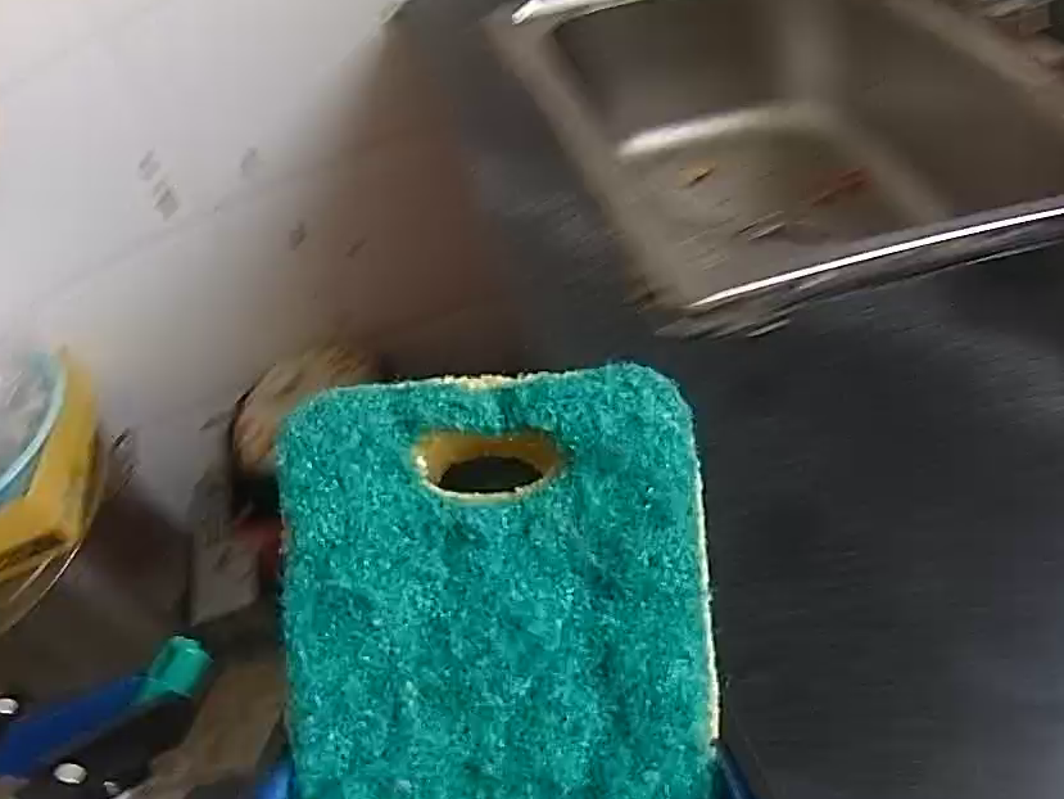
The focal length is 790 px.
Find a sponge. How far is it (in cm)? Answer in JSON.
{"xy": [494, 703], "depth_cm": 9.6}
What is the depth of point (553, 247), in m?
0.378
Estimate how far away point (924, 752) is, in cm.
20.6
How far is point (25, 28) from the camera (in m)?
0.665
